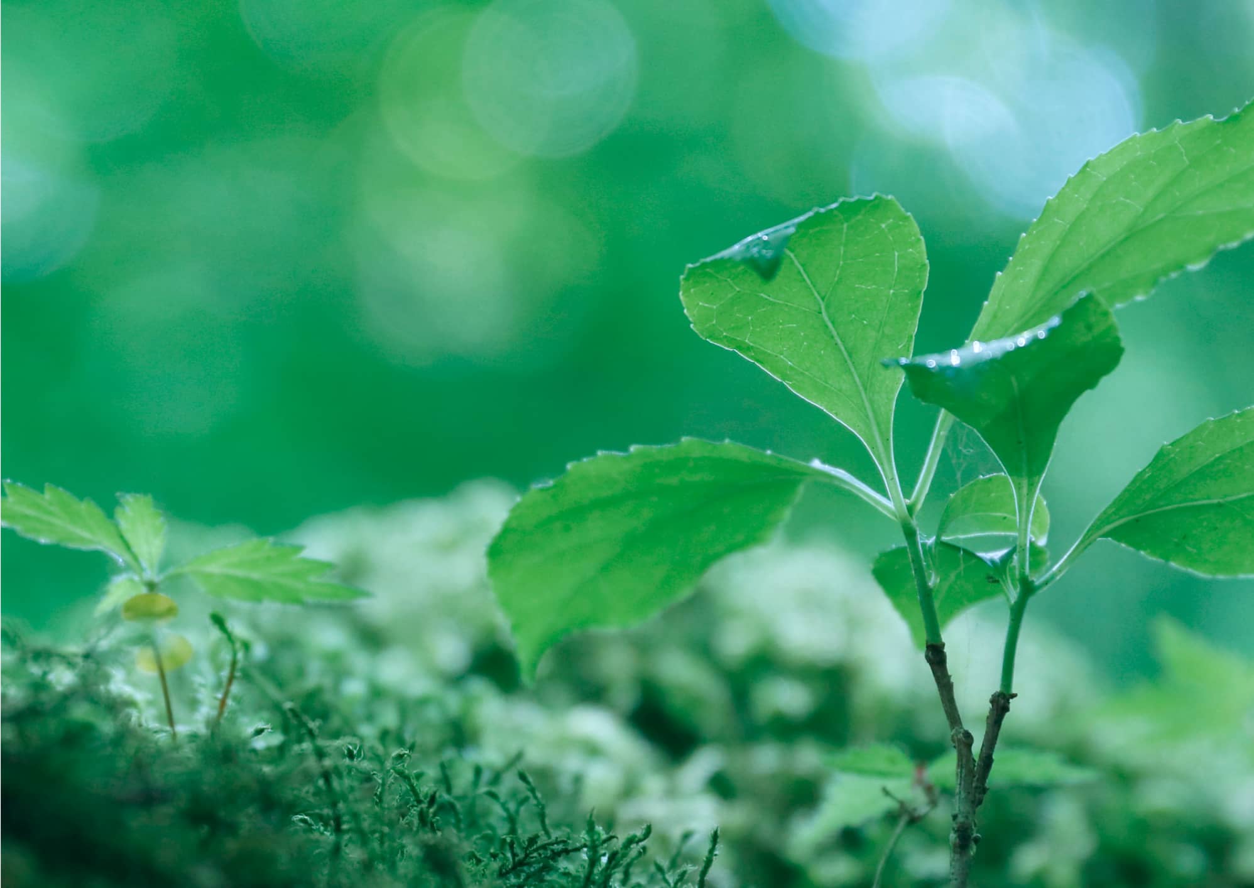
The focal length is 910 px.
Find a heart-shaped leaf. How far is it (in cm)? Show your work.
Pixel: (633, 534)
Edges: (498, 597), (817, 466)
Span in the image = √((817 - 498)² + (597 - 466)²) = 345 px
Actual span ≈ 4.5 cm
Depth = focal length · actual span / span in the image = 910 · 4.5 / 345 = 11.9 cm
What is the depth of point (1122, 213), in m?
0.11
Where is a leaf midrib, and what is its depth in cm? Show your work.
Pixel: (844, 349)
Edges: (789, 249), (889, 484)
Span in the image = √((889 - 789)² + (484 - 249)²) = 255 px
Actual span ≈ 3.4 cm
Depth = focal length · actual span / span in the image = 910 · 3.4 / 255 = 12.1 cm
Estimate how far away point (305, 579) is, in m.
0.13
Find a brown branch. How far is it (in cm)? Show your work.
Pixel: (989, 741)
Edges: (975, 807), (1002, 691)
Span in the image = √((1002 - 975)² + (807 - 691)²) = 119 px
Actual span ≈ 1.4 cm
Depth = focal length · actual span / span in the image = 910 · 1.4 / 119 = 10.7 cm
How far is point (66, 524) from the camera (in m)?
0.12
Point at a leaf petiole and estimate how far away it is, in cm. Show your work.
Pixel: (931, 461)
Edges: (912, 514), (947, 411)
Span in the image = √((947 - 912)² + (514 - 411)²) = 109 px
Actual span ≈ 1.5 cm
Depth = focal length · actual span / span in the image = 910 · 1.5 / 109 = 12.5 cm
